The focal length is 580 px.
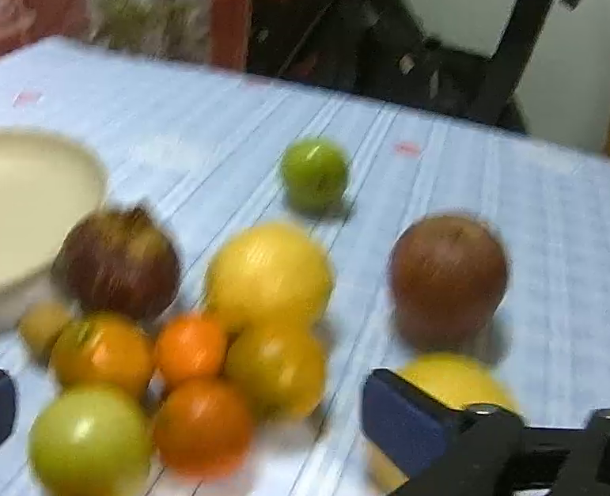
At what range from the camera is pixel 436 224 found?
0.29m

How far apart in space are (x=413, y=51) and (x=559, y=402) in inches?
30.03

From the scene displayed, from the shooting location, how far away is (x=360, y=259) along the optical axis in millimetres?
354

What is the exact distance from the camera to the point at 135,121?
0.48 m

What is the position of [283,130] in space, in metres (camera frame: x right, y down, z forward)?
(-0.016, -0.097, 0.487)

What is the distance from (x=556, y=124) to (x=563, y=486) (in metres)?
1.35

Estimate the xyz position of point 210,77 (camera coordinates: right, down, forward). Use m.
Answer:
(-0.092, -0.174, 0.581)

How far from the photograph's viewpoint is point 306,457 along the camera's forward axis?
25.0 centimetres

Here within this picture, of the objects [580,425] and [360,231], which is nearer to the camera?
[580,425]

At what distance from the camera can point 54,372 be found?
23.6 centimetres

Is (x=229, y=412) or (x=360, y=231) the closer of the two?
(x=229, y=412)

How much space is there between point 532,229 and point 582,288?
0.06 meters

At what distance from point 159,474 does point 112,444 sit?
0.136 feet

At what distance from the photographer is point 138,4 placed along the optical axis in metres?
1.06

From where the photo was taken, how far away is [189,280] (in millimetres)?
323

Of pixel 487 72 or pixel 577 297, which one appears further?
pixel 487 72

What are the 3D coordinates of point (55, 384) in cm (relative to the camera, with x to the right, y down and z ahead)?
(-10.6, 6.1, 23.7)

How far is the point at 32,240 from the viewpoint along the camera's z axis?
0.33 meters

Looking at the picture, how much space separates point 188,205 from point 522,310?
0.723 feet

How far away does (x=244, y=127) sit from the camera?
0.48 metres

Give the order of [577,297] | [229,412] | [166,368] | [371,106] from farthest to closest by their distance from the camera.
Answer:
[371,106] > [577,297] > [166,368] > [229,412]

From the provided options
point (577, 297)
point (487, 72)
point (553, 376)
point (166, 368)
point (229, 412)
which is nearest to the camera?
point (229, 412)

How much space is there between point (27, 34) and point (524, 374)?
0.99 meters
